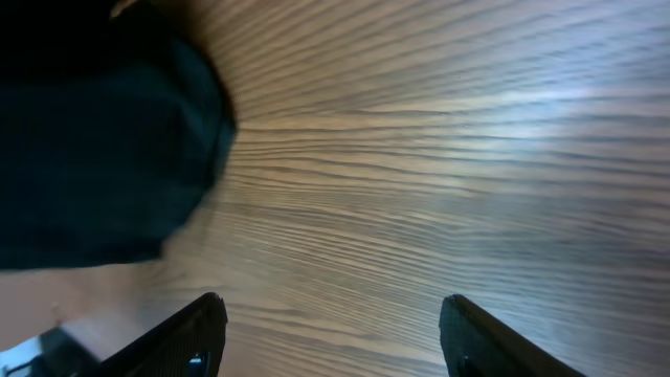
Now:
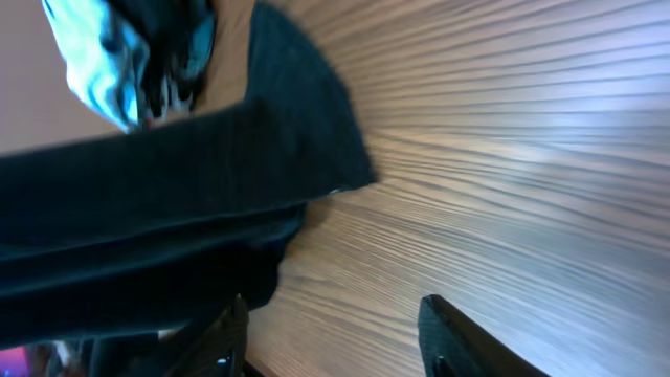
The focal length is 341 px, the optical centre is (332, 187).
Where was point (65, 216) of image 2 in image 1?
out of view
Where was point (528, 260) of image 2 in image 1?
[361, 222]
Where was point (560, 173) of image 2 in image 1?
[367, 135]
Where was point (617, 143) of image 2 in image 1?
[397, 99]
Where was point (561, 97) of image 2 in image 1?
[354, 67]
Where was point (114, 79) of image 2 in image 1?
out of view
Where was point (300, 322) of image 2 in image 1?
hidden
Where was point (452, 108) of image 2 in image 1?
[283, 93]
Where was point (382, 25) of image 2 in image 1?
[222, 29]
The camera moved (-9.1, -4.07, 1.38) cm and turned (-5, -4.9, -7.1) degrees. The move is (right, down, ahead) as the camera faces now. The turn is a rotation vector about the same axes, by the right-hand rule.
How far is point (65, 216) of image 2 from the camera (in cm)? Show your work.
Same point in image 1: out of view, so can't triangulate
Depth by eye ≈ 23.4 cm
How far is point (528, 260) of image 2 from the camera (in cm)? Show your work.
Same point in image 1: (361, 222)
Lens distortion: small
Without the rotation = (361, 222) rotated by (5, 4.9, 7.1) degrees = (388, 198)
Shift in x = 388 - 528 = -140 px
Pixels from centre = 388 - 332 = 56 px
Depth = (focal length * move right - pixels from centre * move ahead) / shift = (341 * (-9.1) - 56 * 1.38) / (-140) = (-3103.1 - 77.28) / (-140) = -3180.38 / (-140) = 22.7 cm
